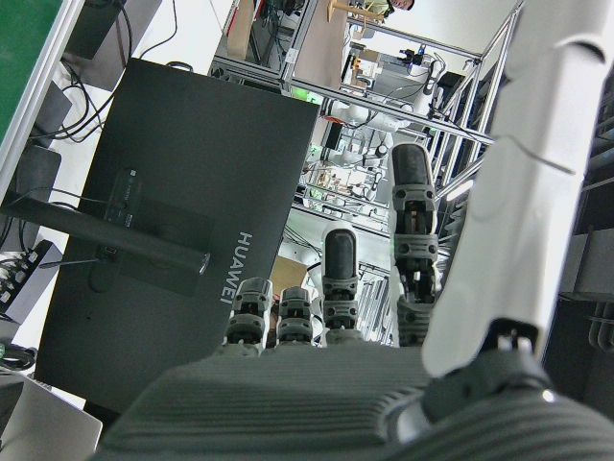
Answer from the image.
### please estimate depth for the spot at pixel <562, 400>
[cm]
6 cm

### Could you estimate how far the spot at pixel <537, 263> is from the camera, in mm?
73 mm

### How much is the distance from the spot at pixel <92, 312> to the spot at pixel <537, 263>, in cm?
71 cm

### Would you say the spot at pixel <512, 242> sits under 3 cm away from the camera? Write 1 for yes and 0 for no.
0

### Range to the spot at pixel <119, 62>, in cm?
72 cm

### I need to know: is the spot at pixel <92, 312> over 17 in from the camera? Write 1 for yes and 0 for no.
1

